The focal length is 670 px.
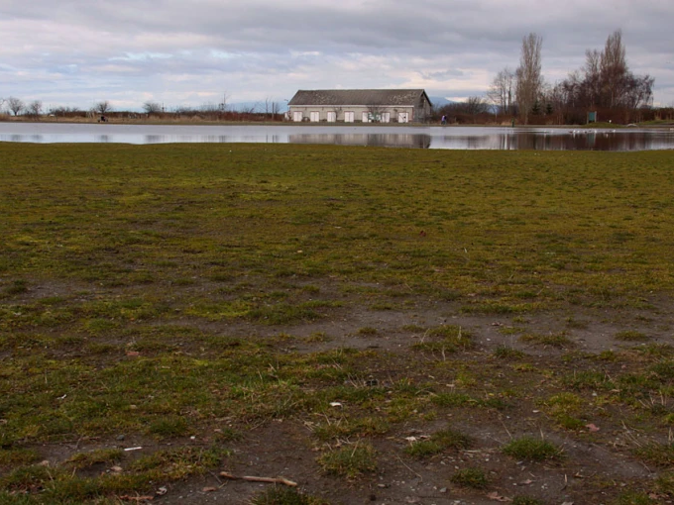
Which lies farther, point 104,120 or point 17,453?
point 104,120

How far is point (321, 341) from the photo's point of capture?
5.52m

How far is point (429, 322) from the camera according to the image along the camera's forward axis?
6064mm

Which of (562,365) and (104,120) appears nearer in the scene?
(562,365)

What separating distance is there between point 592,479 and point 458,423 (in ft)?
2.77

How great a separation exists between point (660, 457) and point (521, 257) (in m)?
5.28

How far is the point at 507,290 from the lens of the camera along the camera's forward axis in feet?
23.2

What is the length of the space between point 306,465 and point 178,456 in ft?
2.23

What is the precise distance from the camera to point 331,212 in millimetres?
12375

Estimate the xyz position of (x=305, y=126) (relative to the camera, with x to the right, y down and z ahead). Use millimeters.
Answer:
(-3672, -14860, 79182)

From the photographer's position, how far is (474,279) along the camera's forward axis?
7.53 m

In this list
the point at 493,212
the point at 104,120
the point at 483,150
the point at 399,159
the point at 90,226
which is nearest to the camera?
the point at 90,226

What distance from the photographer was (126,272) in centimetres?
765

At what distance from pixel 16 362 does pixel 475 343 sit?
3509mm

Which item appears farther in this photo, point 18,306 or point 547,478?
point 18,306

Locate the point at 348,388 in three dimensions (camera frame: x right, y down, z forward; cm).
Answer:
(8, 91, 449)

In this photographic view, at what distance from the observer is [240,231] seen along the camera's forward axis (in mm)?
10482

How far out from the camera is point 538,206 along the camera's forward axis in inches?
532

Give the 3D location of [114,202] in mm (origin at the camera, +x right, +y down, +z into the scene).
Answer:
(-4401, -990, 13314)

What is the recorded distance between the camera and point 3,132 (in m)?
47.9

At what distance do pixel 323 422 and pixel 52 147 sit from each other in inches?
1154

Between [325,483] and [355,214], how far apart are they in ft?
29.6

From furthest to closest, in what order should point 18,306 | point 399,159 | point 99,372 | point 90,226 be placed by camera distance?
1. point 399,159
2. point 90,226
3. point 18,306
4. point 99,372
